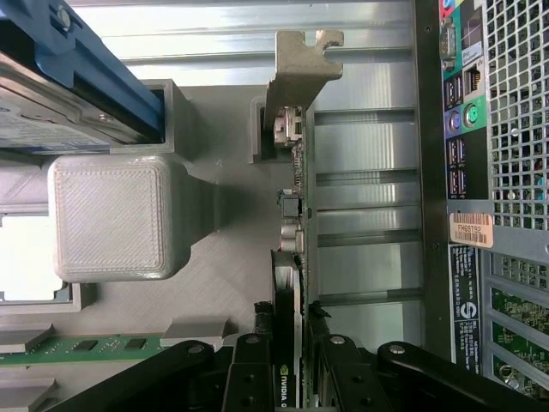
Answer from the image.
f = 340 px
Operator: Taking 20 cm as the threshold, is the gpu at column 294, row 223 beyond it from the camera?
Robot: No
Operator: The spot at pixel column 159, row 209 or the spot at pixel column 478, row 228: which one is nearer the camera?
Robot: The spot at pixel column 159, row 209
Operator: What depth would a depth sensor at the camera report for the spot at pixel column 270, row 237? In centimetres, please.
Robot: 21.6 cm
Operator: Distance from camera: which is greater, the spot at pixel column 340, row 312 or the spot at pixel column 208, row 375?
Robot: The spot at pixel column 340, row 312
Operator: Is the spot at pixel column 15, row 124 less than 23 cm from the camera?
Robot: Yes
Operator: Depth of the spot at pixel column 196, row 69 from the viewer? In centimetres, please.
Robot: 21.6 cm
Operator: Distance between the spot at pixel column 15, row 124 and the gpu at column 294, row 223 please
In centimetres, please.
Robot: 11.7 cm
